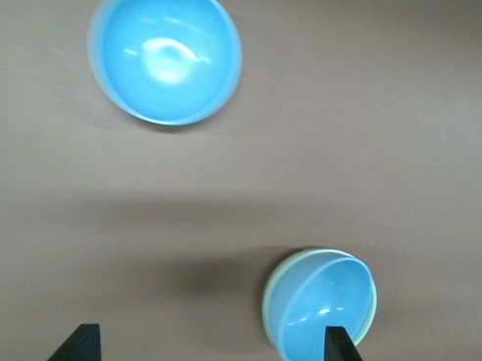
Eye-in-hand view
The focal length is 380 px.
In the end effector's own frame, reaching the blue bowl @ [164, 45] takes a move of 67 mm to the left, 193 mm up and 246 mm forward.
